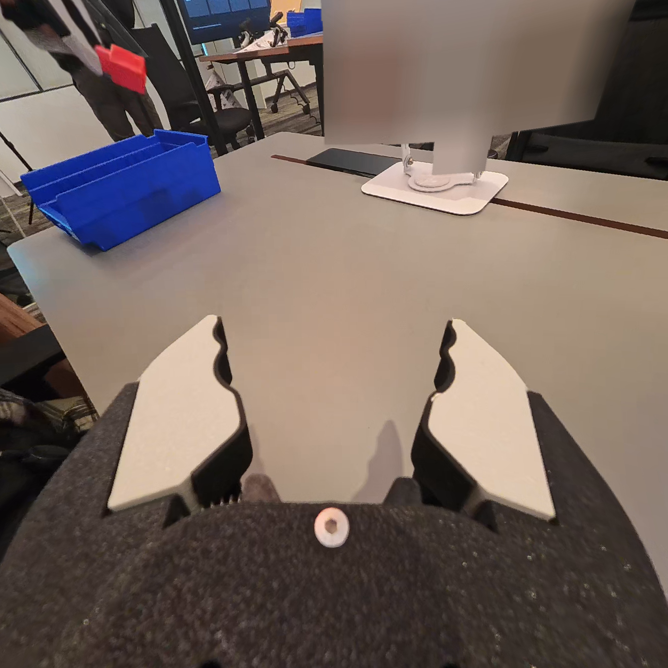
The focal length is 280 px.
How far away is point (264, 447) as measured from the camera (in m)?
0.24

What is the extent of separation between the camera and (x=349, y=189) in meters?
0.55

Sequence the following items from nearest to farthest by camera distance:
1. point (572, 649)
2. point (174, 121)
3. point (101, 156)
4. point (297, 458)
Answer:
point (572, 649), point (297, 458), point (101, 156), point (174, 121)

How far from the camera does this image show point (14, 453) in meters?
0.26

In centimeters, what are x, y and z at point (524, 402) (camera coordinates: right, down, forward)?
(5.4, 2.0, 8.0)

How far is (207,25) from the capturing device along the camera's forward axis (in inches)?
123.51

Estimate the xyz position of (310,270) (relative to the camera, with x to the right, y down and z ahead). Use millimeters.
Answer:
(-33, -89, 393)

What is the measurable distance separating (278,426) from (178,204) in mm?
532

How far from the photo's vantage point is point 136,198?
0.50 m

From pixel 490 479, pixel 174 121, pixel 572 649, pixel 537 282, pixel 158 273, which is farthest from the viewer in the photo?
pixel 174 121

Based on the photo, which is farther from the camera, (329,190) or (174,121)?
(174,121)

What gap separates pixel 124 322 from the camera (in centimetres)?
36.8

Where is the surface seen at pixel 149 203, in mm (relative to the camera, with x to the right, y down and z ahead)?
(-342, -241, 518)

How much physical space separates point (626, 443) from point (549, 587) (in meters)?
0.25

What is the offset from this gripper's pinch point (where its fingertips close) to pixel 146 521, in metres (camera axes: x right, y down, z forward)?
(-0.035, 0.045, -0.091)

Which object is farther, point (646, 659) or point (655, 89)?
point (655, 89)

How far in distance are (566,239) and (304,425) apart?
1.342 feet

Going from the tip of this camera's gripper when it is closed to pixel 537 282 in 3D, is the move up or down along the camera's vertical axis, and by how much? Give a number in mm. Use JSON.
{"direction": "up", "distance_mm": 51}

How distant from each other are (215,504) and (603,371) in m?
0.32

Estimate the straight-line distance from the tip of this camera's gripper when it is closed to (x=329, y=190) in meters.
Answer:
0.50

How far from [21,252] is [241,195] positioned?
0.43m

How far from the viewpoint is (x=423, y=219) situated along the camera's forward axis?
44.6 cm

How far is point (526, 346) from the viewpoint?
27.2cm

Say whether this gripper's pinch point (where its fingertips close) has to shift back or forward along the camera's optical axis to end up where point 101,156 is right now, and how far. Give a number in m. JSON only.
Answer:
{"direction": "forward", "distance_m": 0.444}

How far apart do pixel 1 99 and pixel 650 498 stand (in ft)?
18.45

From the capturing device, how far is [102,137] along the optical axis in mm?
3769
